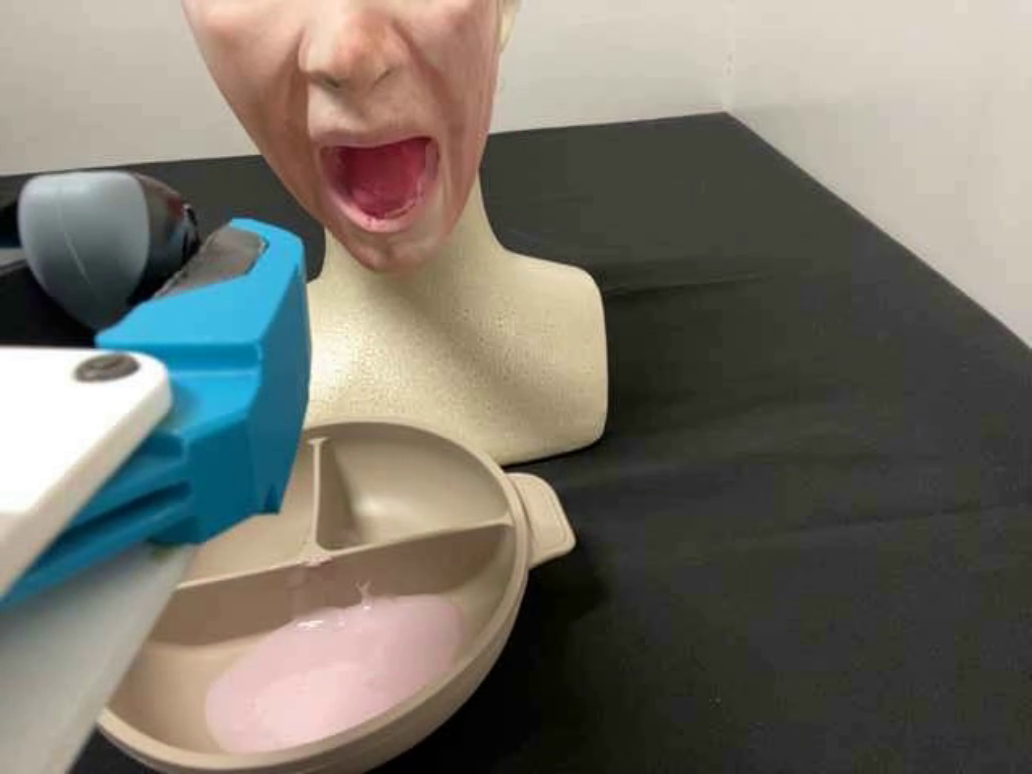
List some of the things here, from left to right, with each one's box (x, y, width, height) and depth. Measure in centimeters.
1. beige divided bowl: [100, 422, 474, 350], 34.3 cm
2. mannequin head: [182, 0, 336, 271], 24.5 cm
3. pink yogurt: [206, 595, 257, 158], 28.0 cm

